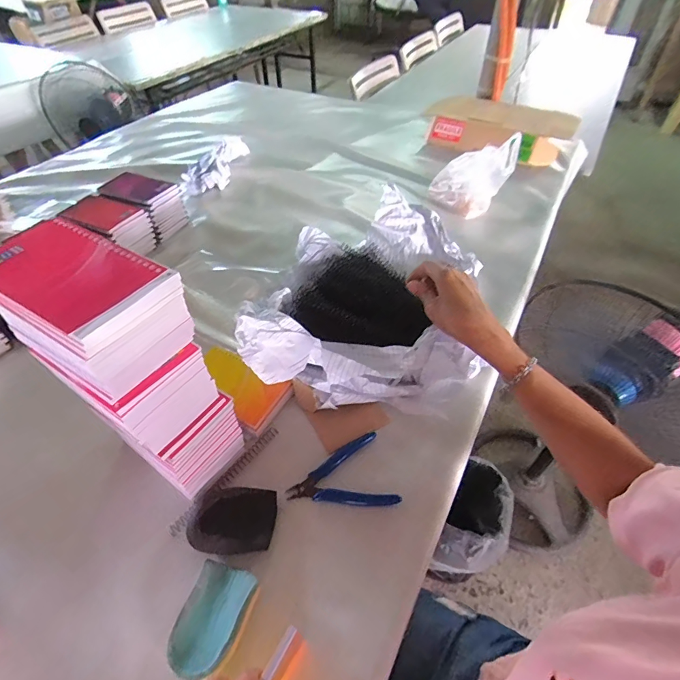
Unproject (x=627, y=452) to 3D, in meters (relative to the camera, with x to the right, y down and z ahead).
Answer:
(0.276, 0.108, 0.394)

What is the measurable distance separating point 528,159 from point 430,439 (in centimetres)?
76.5

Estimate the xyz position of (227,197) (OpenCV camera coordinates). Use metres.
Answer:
(-0.244, -0.311, 0.894)

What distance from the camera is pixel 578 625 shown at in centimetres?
28.4

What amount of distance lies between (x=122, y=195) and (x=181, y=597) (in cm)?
66.7

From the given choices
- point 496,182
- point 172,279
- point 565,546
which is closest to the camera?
point 172,279

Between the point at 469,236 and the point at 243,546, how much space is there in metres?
0.653

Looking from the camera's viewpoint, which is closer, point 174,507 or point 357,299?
point 174,507

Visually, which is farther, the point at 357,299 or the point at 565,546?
the point at 565,546

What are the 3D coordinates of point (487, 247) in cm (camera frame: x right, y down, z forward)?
(28.1, -17.6, 78.3)

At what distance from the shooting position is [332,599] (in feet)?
1.265

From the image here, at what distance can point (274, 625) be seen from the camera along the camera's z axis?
0.370 meters

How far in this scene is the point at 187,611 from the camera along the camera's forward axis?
0.381 m

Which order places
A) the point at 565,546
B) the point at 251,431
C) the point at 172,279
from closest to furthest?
1. the point at 172,279
2. the point at 251,431
3. the point at 565,546

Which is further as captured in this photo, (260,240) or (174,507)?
(260,240)

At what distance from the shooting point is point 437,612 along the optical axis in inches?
21.12

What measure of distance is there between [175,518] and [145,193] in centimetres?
58.0

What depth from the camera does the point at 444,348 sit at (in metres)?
0.507

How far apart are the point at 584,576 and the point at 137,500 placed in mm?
1109

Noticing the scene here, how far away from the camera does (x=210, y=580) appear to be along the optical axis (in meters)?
0.398

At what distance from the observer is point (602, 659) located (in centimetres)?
24.8

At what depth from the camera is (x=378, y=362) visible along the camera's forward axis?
49.9 centimetres

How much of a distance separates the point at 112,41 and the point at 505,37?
213.7 centimetres
